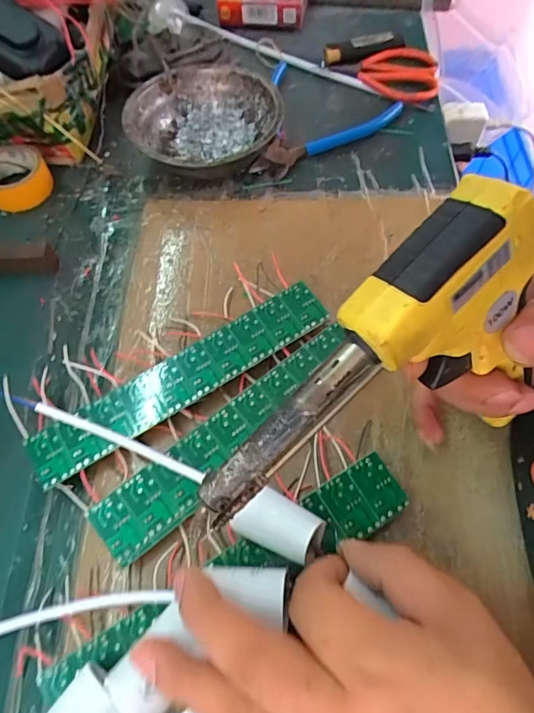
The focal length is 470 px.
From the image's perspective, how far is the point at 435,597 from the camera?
18.6 cm

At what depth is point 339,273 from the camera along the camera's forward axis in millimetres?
352

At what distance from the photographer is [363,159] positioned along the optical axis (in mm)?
412

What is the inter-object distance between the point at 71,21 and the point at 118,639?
45.2 centimetres

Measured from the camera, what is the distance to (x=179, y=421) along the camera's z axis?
0.29 metres

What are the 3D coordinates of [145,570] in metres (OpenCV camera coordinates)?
(-0.069, 0.121, 0.262)

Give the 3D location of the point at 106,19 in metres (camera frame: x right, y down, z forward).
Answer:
(-0.148, -0.312, 0.447)

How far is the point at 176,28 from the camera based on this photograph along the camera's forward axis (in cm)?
49.0

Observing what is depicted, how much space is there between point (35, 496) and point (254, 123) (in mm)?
349

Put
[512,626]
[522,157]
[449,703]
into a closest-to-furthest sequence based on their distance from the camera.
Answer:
[449,703], [512,626], [522,157]

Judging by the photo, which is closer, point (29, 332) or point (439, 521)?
point (439, 521)

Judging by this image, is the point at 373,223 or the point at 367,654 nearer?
the point at 367,654

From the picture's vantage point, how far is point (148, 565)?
10.35 inches

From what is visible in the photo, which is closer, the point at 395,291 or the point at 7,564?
the point at 395,291

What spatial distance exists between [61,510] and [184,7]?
0.51 m

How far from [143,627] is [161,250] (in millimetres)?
256

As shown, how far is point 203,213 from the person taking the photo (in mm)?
388

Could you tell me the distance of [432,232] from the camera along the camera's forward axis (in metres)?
0.18

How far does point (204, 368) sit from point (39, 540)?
139 millimetres

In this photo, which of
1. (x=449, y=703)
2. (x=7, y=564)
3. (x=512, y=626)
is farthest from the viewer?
(x=7, y=564)

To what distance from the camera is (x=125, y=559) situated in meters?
0.25

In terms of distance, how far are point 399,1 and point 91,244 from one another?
0.45 metres

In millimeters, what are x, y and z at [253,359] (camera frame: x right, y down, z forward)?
(-8, 2, 301)
